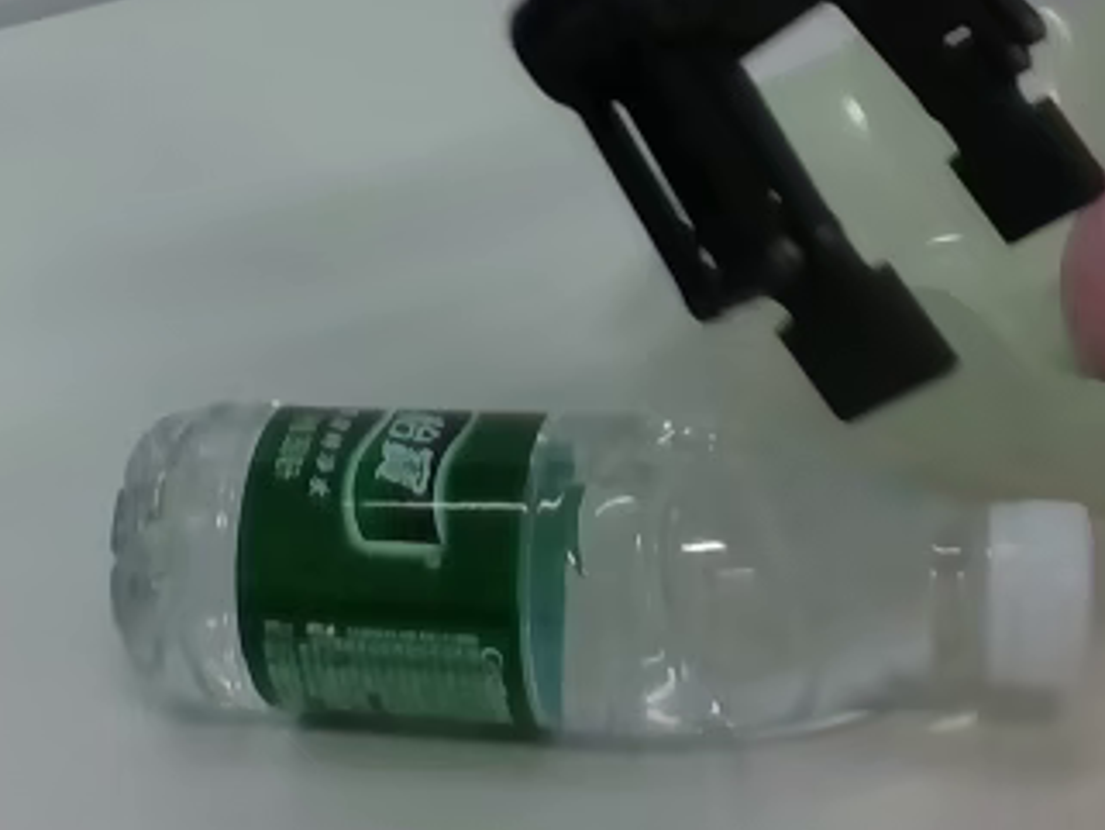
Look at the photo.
Let me know the length of the white cap. -> ~33 millimeters
I'm about to grab the white cap. How wide is it? -> ~18 millimeters
Estimate how far from the lens the white cap is. -> ~363 millimeters
I need the length of the bottle. -> ~177 millimeters
Hey, how wide's the bottle? -> ~59 millimeters
